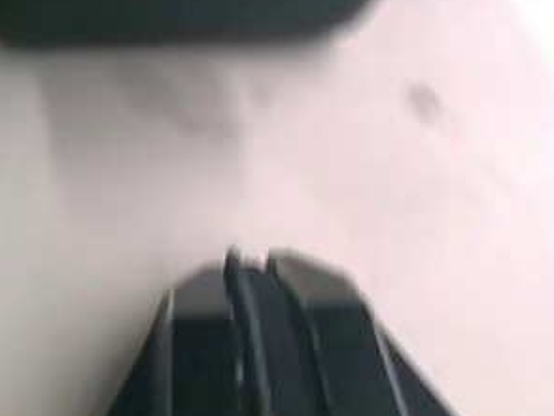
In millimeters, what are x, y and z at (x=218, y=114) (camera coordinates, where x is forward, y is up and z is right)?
(114, 14, -9)

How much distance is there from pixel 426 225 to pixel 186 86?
4.4cm

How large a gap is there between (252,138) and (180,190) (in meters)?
0.02

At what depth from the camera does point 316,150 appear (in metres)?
0.12

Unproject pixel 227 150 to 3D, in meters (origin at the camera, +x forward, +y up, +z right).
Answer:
(0.112, 0.009, -0.008)

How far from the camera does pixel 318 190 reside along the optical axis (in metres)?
0.12

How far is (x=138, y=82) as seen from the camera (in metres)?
0.11

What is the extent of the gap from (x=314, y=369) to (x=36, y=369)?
0.04 m

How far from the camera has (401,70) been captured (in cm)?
13.3

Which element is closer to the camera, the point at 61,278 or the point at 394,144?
the point at 61,278

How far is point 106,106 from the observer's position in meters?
0.11

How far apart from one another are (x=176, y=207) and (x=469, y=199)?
0.168 feet

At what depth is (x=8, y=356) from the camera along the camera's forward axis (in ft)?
0.28

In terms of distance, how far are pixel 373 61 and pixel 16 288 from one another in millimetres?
74

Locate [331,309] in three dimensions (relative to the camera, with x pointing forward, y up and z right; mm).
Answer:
(72, -10, 5)

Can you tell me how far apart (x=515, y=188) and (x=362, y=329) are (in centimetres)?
7.0

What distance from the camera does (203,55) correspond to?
117mm

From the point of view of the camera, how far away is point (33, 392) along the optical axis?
0.08 meters

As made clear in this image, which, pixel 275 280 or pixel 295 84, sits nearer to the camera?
pixel 275 280

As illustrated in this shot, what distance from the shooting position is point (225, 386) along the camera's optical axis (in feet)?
0.21

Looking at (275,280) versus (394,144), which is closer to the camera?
(275,280)
